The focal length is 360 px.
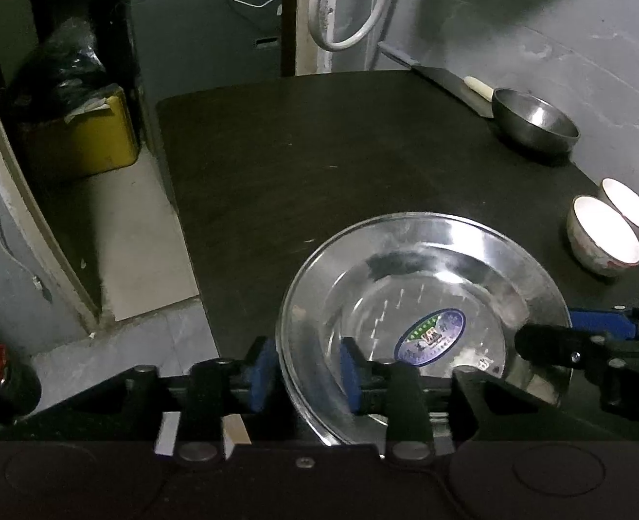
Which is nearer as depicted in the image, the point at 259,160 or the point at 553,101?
the point at 259,160

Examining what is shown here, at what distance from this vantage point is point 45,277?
0.754 m

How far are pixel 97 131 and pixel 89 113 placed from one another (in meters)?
0.095

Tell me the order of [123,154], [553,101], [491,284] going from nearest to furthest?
[491,284] < [553,101] < [123,154]

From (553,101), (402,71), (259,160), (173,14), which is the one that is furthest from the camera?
(173,14)

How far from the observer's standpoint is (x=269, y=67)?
105.8 cm

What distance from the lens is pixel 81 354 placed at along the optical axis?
935 millimetres

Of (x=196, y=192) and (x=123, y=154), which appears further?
(x=123, y=154)

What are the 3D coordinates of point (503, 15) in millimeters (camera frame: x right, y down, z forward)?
(283, -368, 406)

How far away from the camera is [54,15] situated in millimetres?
1059

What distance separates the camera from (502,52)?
44.2 centimetres

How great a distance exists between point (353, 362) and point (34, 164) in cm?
175.6

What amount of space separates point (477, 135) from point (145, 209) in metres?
1.320

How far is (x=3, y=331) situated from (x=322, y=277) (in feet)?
3.655

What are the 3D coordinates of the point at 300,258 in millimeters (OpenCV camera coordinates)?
(-13, -1, 254)

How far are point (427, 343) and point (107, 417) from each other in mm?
166

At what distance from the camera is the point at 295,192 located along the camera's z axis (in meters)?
0.302

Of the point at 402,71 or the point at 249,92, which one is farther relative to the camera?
the point at 402,71

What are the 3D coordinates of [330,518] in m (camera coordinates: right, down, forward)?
(0.002, 0.039, 0.044)

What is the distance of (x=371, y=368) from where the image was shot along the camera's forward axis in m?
0.109

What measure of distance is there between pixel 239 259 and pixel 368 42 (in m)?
0.696

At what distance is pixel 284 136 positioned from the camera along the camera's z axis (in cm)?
36.3

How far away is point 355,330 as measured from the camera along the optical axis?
0.196 m
